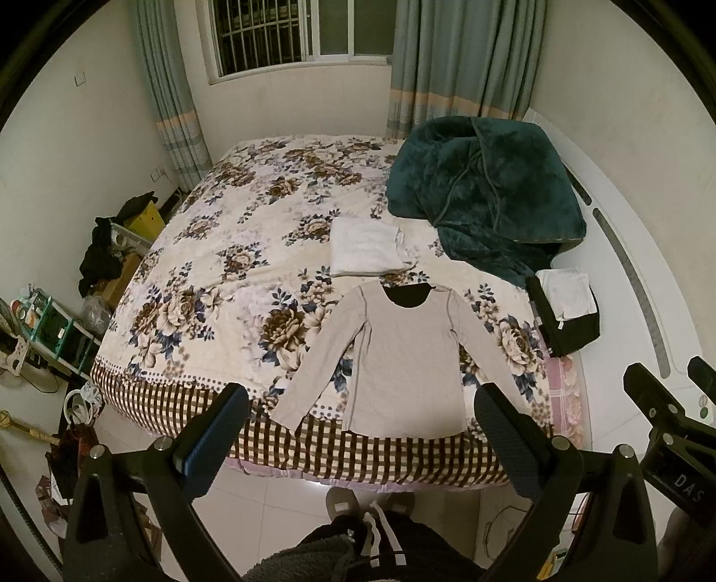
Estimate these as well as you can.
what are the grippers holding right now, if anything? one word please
nothing
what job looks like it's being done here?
someone seems to be folding clothes on a bed.
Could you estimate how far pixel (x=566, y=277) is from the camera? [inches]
about 13.2 inches
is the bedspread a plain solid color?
no, it has a floral pattern with a checkered border.
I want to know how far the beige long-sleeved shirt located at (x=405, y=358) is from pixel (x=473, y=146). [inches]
about 13.4 inches
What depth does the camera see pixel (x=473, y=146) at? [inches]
about 14.0 inches
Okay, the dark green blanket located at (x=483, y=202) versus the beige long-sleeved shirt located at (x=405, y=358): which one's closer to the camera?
the beige long-sleeved shirt
